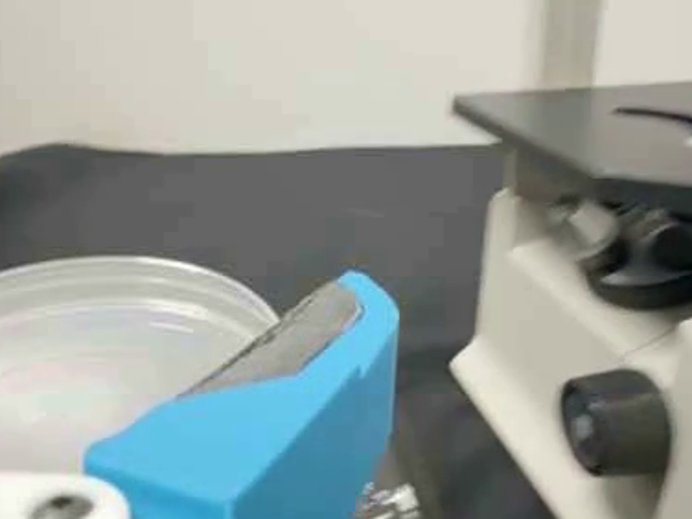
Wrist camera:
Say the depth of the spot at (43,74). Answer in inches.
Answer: ~44.1 in.
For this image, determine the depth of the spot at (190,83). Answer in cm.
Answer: ~113.2 cm.
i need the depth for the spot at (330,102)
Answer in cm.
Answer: ~115.2 cm.
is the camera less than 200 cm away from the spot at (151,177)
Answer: Yes.
